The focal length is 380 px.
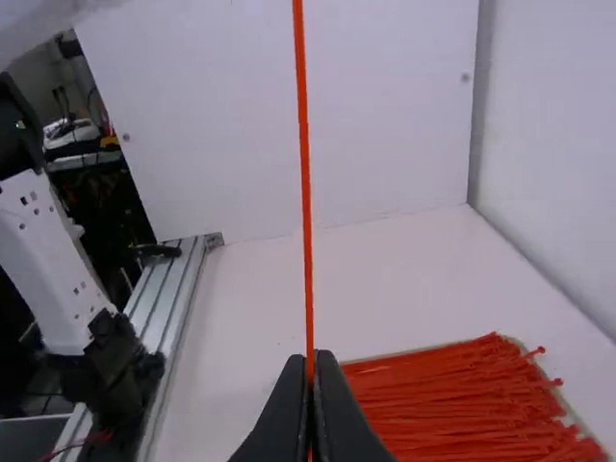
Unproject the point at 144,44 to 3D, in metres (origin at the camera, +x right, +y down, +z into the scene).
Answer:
(-0.309, -0.359, 0.703)

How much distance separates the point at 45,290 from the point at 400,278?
568mm

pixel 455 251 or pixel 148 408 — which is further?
pixel 455 251

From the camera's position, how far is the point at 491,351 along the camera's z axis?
0.540 meters

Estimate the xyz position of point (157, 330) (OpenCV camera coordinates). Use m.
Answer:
(-0.261, 0.163, 0.646)

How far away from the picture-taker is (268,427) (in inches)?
2.36

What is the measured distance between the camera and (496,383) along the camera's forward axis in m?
0.496

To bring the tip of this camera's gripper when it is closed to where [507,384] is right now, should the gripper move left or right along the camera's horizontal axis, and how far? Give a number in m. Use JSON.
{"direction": "right", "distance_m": 0.260}

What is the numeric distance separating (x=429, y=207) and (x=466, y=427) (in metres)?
0.583

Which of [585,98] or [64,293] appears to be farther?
[585,98]

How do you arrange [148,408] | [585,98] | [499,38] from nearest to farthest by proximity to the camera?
[148,408], [585,98], [499,38]

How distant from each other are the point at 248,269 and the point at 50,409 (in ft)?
4.068

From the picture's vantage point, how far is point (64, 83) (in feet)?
5.816

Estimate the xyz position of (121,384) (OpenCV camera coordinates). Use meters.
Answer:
(-0.232, 0.185, 0.464)

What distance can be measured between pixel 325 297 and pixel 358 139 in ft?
1.187

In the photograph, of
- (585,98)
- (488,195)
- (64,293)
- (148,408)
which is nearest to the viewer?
(64,293)

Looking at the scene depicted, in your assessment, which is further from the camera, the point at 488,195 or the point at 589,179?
the point at 488,195

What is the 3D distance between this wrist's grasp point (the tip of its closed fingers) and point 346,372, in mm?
491

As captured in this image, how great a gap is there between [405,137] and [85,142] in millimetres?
1447

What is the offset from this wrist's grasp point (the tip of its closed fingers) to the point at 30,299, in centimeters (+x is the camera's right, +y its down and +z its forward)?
(-27.8, 2.9, 27.6)

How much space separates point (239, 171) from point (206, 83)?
7.63 inches

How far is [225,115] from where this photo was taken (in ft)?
2.565

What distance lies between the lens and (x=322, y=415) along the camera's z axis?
0.208 ft

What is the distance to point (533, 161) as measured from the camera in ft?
2.264

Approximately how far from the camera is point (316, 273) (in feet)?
2.560

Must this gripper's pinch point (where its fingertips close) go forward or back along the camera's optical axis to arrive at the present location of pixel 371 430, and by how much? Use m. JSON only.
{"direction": "back", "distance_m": 0.036}

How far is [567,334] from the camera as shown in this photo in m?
0.565
